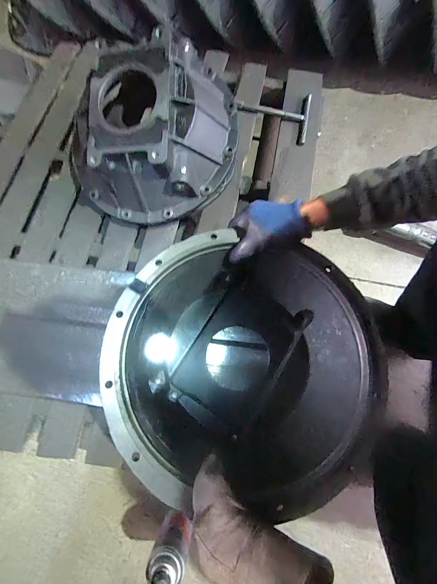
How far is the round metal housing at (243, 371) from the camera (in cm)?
42.5
